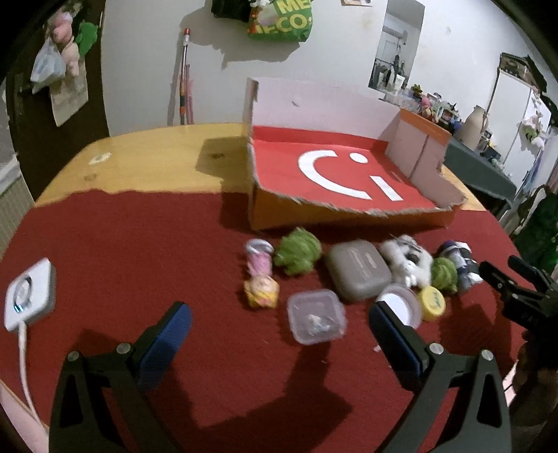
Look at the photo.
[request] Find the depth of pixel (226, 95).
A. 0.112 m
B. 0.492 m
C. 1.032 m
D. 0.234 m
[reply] C
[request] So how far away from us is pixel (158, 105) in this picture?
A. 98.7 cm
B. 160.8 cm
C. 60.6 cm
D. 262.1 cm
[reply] A
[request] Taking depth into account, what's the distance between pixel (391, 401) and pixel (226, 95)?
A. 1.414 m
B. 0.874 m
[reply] A
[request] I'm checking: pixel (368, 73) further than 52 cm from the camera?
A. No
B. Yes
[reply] B
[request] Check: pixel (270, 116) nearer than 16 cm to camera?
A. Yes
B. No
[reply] B
